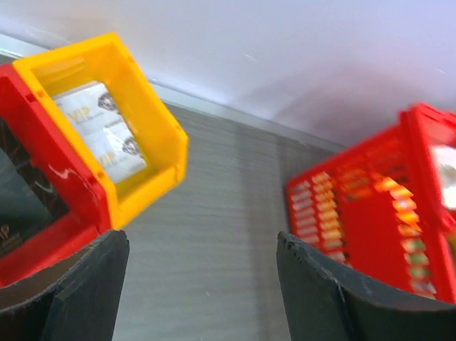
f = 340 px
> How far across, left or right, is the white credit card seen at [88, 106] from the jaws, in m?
left 0.134 m
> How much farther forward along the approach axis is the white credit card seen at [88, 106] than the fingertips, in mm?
253 mm
